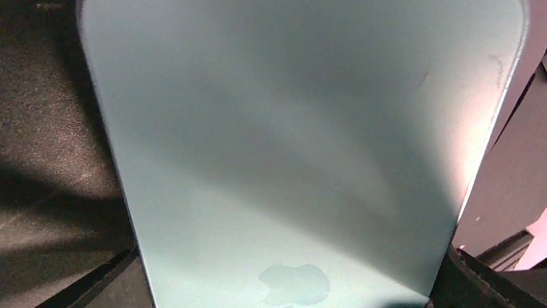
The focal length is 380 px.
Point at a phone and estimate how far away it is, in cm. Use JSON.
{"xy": [299, 101], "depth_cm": 6.7}
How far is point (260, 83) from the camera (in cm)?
6.4
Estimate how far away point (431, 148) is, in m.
0.075
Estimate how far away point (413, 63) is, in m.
0.065
